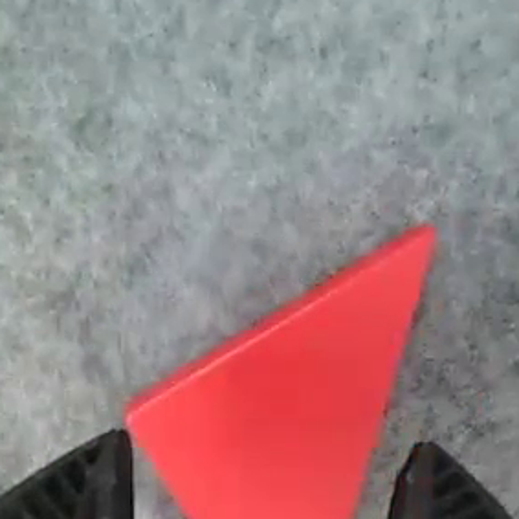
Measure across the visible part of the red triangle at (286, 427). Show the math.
Actual span ≈ 4.9 cm
Edge pixels: (152, 387), (374, 454)
Span in the image = √((374 - 152)² + (454 - 387)²) = 232 px
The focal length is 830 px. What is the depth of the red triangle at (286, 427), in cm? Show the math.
Distance from the camera = focal length · actual span / span in the image = 830 · 4.9 / 232 = 17.5 cm
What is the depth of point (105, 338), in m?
0.167
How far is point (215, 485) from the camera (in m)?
0.173
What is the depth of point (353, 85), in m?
0.157
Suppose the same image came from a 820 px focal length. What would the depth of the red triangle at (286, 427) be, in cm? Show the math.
Distance from the camera = focal length · actual span / span in the image = 820 · 4.9 / 232 = 17.3 cm
